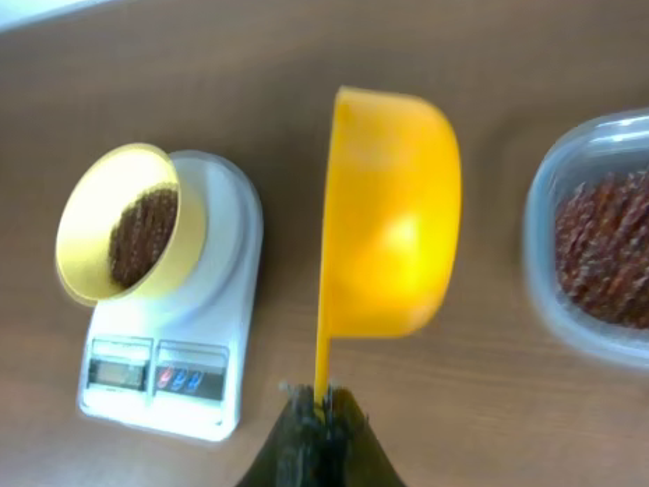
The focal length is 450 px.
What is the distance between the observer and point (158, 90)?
492 mm

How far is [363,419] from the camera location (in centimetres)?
7.8

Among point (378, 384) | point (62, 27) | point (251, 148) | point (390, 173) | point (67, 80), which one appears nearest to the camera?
point (390, 173)

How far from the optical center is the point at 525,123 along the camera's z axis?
32.0cm

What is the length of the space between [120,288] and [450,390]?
25.5 centimetres

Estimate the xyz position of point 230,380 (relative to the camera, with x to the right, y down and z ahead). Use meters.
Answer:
(-0.068, 0.099, 0.328)

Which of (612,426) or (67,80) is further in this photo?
(67,80)

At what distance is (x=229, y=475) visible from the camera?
1.076 feet

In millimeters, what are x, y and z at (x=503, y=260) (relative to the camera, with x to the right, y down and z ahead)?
(118, 11, 298)

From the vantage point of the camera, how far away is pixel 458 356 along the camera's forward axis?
291 millimetres

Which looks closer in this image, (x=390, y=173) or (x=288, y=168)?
(x=390, y=173)

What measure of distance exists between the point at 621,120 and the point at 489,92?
12.8 cm

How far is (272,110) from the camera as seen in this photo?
0.417 m

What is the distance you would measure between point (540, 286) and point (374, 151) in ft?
0.484

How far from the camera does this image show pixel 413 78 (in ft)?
1.208

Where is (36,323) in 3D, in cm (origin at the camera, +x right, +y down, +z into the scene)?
(-29.0, 8.0, 45.6)

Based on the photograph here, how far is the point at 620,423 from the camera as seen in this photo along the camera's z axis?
0.811 feet

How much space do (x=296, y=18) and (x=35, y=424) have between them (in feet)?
1.496

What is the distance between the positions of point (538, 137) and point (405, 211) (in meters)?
0.250

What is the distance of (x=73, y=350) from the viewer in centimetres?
42.5

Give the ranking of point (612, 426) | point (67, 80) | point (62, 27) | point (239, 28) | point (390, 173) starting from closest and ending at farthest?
point (390, 173)
point (612, 426)
point (239, 28)
point (67, 80)
point (62, 27)

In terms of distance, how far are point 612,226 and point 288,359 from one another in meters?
0.226

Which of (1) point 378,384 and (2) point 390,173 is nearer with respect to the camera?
(2) point 390,173
